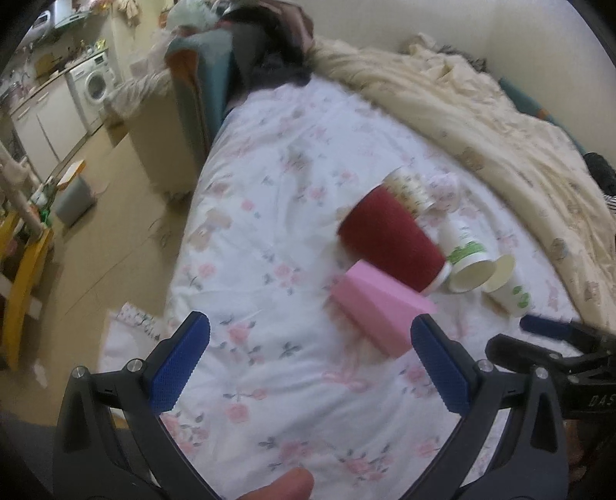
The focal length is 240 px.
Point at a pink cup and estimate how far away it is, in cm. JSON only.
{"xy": [379, 303], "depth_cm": 21.0}
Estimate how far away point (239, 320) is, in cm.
22.9
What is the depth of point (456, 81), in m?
0.71
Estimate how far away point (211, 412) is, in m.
0.16
